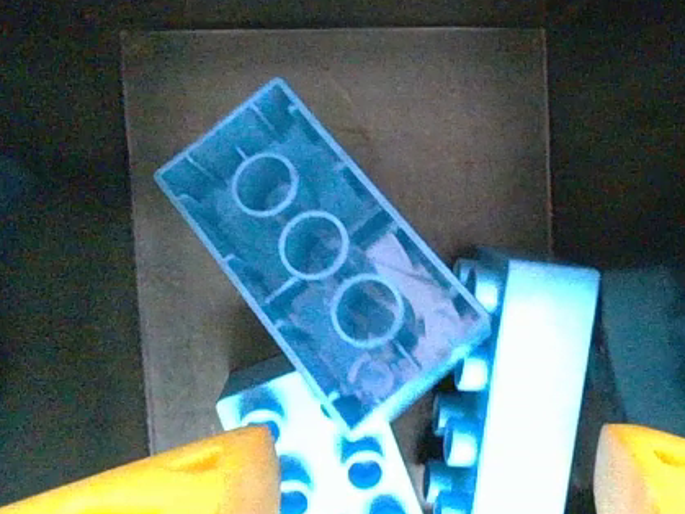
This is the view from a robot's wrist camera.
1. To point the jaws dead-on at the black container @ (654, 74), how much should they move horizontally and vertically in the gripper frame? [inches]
1.5 in right, 1.8 in up
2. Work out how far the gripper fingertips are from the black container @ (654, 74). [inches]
roughly 2.9 in
